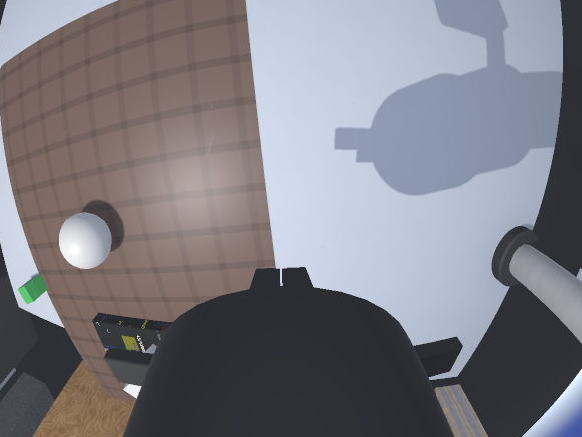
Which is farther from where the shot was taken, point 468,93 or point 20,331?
point 20,331

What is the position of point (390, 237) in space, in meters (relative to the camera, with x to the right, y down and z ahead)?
(0.115, 0.022, 0.312)

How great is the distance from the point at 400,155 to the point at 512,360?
2.38 metres

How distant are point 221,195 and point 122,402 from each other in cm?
63.2

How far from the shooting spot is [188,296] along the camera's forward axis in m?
0.33

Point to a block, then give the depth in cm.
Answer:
[32, 289], 29.5 cm

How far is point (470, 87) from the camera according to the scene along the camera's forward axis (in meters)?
0.26

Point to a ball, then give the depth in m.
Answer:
[85, 240], 0.242 m

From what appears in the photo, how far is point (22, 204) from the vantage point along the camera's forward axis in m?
0.28

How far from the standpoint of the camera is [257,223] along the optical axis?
30.1 centimetres

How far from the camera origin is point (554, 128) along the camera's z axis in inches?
10.55

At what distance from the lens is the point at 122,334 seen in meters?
0.33

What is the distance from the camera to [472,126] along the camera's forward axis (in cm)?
27.1

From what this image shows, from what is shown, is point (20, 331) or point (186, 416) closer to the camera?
point (186, 416)

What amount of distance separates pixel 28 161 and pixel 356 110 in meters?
0.43

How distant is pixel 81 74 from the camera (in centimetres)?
23.5

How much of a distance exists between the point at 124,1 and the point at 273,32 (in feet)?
0.60

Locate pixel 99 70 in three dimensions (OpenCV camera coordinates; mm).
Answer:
(-216, -168, 236)

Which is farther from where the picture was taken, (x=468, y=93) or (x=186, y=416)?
(x=468, y=93)
